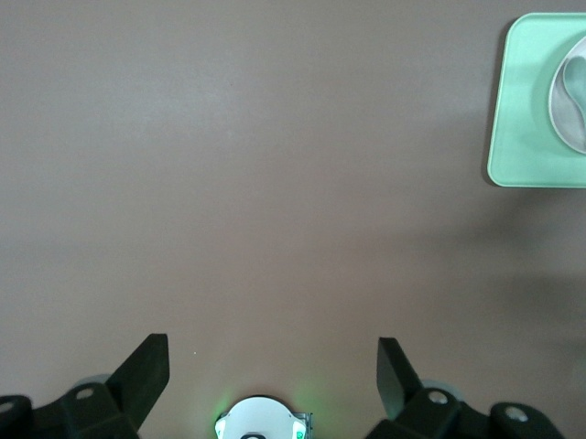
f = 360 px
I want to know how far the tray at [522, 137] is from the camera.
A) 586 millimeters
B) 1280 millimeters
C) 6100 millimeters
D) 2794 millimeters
A) 586 millimeters
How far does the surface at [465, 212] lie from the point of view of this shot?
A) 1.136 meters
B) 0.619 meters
B) 0.619 meters
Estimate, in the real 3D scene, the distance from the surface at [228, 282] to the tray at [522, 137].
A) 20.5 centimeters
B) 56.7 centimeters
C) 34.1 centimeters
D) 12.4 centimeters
B) 56.7 centimeters
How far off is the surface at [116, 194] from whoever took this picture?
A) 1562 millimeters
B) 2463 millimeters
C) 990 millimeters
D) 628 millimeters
D) 628 millimeters
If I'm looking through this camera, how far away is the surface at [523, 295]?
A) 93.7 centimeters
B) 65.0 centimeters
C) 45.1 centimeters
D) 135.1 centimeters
B) 65.0 centimeters
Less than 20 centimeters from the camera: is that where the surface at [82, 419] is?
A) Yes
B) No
A) Yes
